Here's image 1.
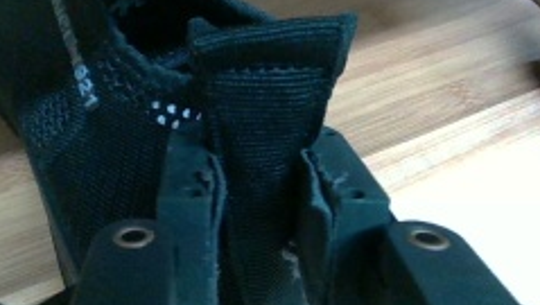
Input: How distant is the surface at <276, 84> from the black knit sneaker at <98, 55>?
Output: Roughly 51 millimetres
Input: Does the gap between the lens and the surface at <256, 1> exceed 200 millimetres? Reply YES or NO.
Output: YES
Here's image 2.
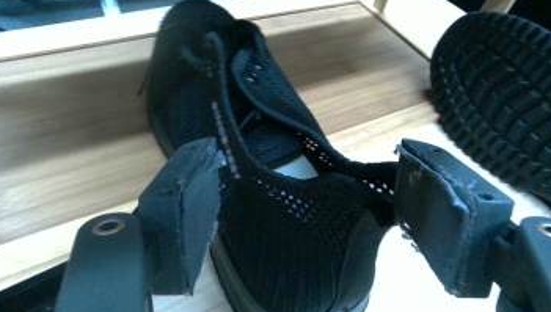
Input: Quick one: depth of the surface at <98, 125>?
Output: Roughly 268 millimetres
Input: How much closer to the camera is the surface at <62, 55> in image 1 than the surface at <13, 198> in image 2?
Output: 93 millimetres
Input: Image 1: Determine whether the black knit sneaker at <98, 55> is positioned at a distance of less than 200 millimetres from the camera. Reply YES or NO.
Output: YES
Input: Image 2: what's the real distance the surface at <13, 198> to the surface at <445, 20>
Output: Roughly 496 millimetres
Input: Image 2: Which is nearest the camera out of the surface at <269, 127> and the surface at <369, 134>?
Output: The surface at <269, 127>
